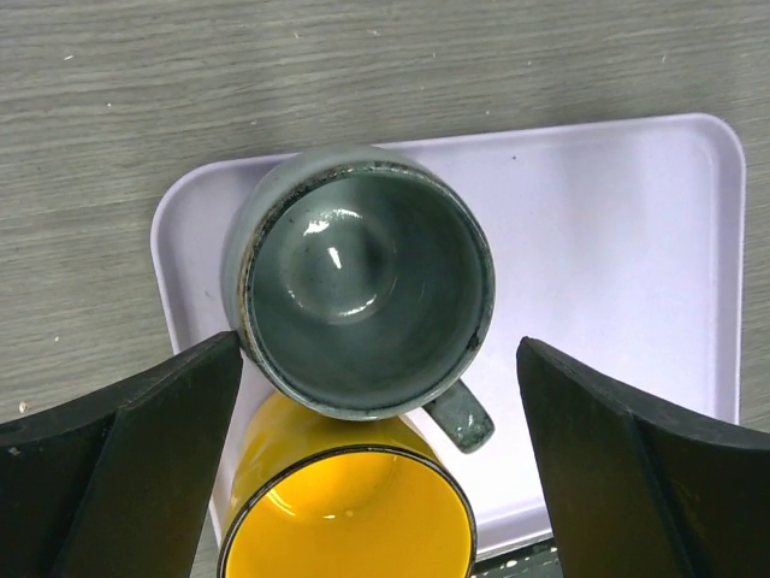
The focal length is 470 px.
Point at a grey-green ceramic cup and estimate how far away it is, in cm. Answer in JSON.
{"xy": [359, 273], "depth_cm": 21.8}
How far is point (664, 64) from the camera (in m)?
0.25
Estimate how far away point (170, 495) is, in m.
0.10
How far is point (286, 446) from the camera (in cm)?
15.8
